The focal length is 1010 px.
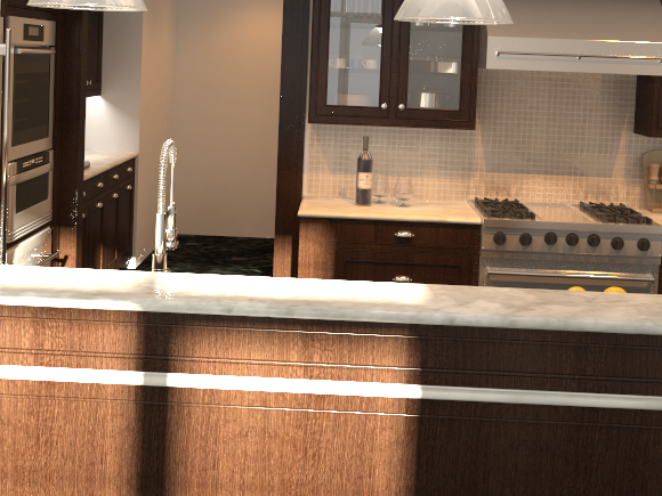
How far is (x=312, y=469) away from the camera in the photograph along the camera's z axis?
259 centimetres

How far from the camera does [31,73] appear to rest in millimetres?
5069

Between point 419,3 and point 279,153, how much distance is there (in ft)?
10.7

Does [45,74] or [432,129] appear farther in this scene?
[432,129]

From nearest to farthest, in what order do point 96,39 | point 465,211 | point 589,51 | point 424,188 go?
point 589,51 → point 465,211 → point 424,188 → point 96,39

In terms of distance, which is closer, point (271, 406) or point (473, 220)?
point (271, 406)

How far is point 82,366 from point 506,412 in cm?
104

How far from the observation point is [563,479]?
8.49 ft

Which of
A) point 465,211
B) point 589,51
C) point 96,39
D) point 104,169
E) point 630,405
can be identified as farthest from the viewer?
point 96,39

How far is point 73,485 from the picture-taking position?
8.56 feet

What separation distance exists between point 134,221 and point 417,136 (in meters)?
2.97

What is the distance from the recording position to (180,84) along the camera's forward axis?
9.18 meters

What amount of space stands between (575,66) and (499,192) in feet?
3.21

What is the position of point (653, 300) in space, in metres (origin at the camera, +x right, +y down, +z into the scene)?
(0.85, 0.13, 2.72)

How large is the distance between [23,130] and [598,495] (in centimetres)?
349

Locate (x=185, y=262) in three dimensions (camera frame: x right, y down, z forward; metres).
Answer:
(-1.17, 0.11, 8.20)

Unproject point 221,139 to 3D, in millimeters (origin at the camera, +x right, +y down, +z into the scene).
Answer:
(-1010, -1000, 9275)

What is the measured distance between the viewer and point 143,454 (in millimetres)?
2592

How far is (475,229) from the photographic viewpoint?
5.21 m

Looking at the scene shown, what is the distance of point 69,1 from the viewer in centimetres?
250

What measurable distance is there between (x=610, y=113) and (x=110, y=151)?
3882 millimetres

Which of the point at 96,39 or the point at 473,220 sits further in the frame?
the point at 96,39

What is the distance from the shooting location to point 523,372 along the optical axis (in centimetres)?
254
